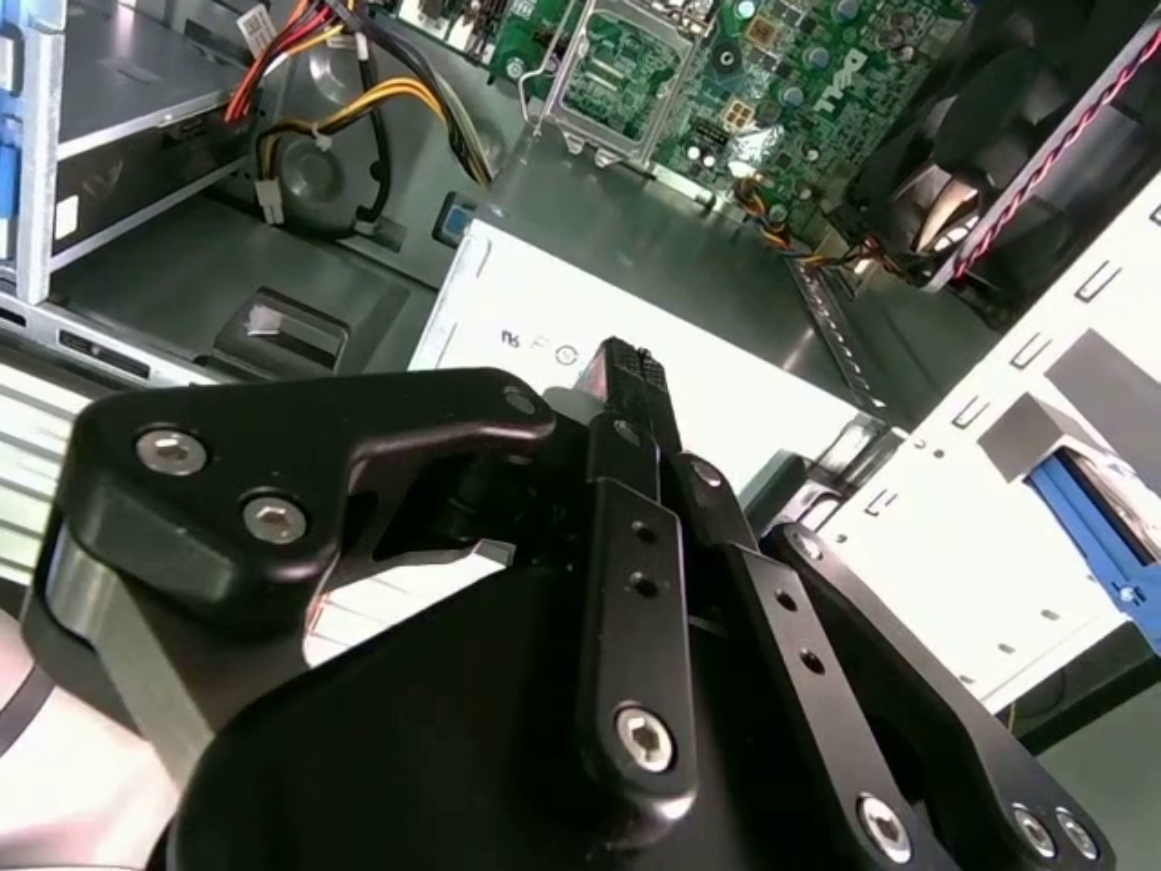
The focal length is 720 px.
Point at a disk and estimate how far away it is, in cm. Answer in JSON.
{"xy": [1094, 521], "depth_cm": 32.6}
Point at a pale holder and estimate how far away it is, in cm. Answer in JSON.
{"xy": [971, 561], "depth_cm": 46.1}
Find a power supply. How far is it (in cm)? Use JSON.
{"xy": [545, 300], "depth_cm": 20.5}
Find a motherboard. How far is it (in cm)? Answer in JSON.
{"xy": [726, 84], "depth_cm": 29.5}
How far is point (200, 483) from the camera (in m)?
0.071
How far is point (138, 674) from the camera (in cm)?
6.8
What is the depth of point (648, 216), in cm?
27.2
